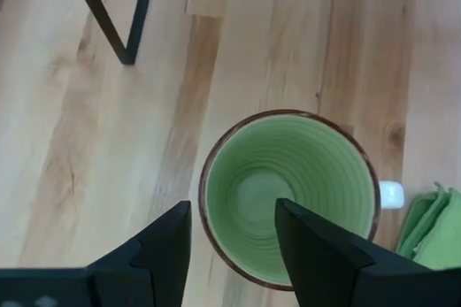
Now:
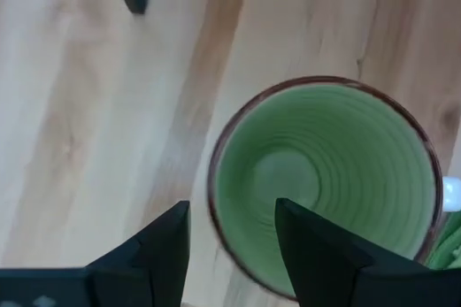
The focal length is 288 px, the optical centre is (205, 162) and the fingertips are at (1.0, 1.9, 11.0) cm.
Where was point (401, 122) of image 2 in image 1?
[345, 142]
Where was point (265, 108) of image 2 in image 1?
[240, 137]
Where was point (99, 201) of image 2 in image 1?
[100, 228]
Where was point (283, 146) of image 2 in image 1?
[260, 168]
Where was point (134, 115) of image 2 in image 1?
[128, 151]
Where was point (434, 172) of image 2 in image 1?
[372, 179]
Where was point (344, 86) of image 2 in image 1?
[300, 116]
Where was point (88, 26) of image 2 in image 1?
[85, 78]
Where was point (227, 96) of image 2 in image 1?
[209, 130]
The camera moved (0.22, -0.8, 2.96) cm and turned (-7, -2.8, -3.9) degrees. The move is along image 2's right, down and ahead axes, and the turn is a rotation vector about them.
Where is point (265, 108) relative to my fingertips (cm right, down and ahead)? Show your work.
In image 1: (240, 137)
Lens distortion: small
Corrected for the turn = (240, 137) rotated by (7, 2.8, 3.9) degrees = (258, 104)
Disparity in x = 258 − 265 = -7 px, too small to triangulate
Estimated depth ≈ 12.2 cm
Right of the camera = (x − centre x) × depth / focal length = (265 − 205) × 12.2 / 288 = 2.5 cm
Down from the camera = (y − centre y) × depth / focal length = (108 − 162) × 12.2 / 288 = -2.3 cm
From the fingertips = (right, down, depth) − fingertips = (2.5, -2.3, 12.2) − (1.0, 1.9, 11.0) = (1.5, -4.2, 1.2) cm
If I closed now, would that point be between the fingertips? no
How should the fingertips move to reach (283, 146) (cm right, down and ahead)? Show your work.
In image 1: (260, 168)
Lens distortion: small
Corrected for the turn = (260, 168) rotated by (7, 2.8, 3.9) degrees = (276, 137)
Disparity in y = 137 − 146 = -9 px, too small to triangulate
Estimated depth ≈ 20.3 cm
Right of the camera = (x − centre x) × depth / focal length = (283 − 205) × 20.3 / 288 = 5.5 cm
Down from the camera = (y − centre y) × depth / focal length = (146 − 162) × 20.3 / 288 = -1.1 cm
From the fingertips = (right, down, depth) − fingertips = (5.5, -1.1, 20.3) − (1.0, 1.9, 11.0) = (4.5, -3.0, 9.3) cm
If I closed now, would that point be between the fingertips? no
